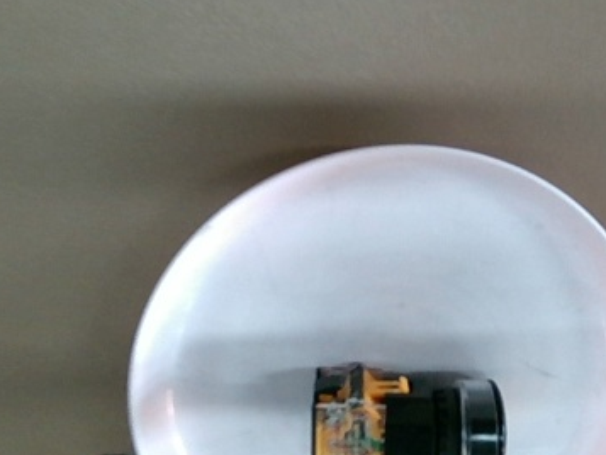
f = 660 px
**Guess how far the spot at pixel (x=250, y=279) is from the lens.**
Looks like 224 millimetres.

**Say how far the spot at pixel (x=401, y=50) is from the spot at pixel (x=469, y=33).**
Roughly 23 millimetres in a straight line.

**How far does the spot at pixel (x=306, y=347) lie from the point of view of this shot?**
The spot at pixel (x=306, y=347) sits about 231 millimetres away.

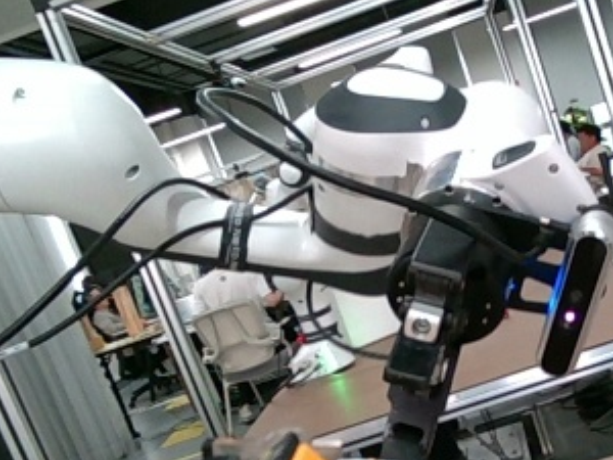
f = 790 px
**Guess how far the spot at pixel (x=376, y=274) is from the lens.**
Looks like 569 millimetres.

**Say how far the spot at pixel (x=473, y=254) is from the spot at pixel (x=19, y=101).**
Roughly 296 millimetres in a straight line.

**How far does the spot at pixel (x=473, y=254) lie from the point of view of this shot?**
The spot at pixel (x=473, y=254) sits about 455 millimetres away.

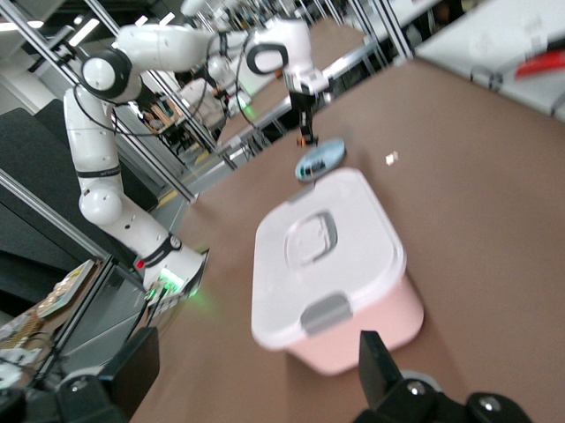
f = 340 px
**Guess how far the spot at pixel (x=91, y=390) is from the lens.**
Looks like 104 millimetres.

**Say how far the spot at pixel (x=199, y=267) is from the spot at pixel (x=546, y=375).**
Roughly 887 millimetres in a straight line.

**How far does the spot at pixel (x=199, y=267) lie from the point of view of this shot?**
The spot at pixel (x=199, y=267) sits about 1065 millimetres away.

